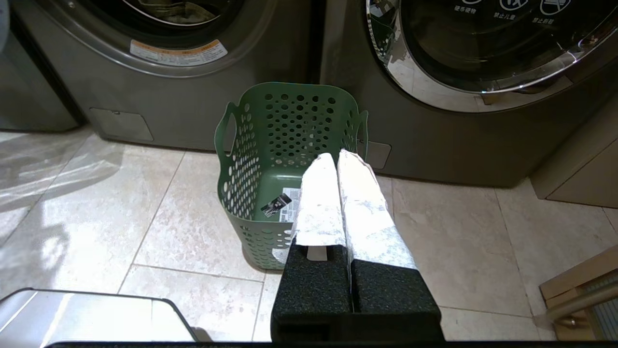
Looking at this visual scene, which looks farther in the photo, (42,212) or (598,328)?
(42,212)

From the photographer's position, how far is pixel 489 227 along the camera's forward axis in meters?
0.92

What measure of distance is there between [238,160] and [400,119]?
1.404 feet

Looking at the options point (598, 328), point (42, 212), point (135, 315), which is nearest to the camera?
point (135, 315)

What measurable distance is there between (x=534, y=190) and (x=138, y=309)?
114.6 centimetres

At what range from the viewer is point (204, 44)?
757 millimetres

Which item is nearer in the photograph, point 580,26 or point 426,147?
point 580,26

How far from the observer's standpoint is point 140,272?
76.7 centimetres

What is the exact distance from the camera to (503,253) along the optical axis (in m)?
0.87

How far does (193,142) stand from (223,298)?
0.48 meters

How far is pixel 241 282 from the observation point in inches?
30.27

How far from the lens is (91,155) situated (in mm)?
978

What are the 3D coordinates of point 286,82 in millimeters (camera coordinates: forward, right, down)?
(802, -65, -235)

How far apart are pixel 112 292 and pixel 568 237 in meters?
1.25

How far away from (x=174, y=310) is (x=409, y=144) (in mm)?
694

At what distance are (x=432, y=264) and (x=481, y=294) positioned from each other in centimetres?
13.6

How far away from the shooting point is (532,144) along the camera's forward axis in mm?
841

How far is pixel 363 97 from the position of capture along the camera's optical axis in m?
0.79

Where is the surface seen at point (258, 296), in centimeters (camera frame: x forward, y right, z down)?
(75.1, -12.8, 29.5)

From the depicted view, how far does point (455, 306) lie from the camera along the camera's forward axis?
77.2 cm

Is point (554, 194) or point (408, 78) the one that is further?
point (554, 194)

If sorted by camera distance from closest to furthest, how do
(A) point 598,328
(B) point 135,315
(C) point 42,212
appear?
1. (B) point 135,315
2. (A) point 598,328
3. (C) point 42,212

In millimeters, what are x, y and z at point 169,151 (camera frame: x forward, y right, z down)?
(1010, -459, -75)
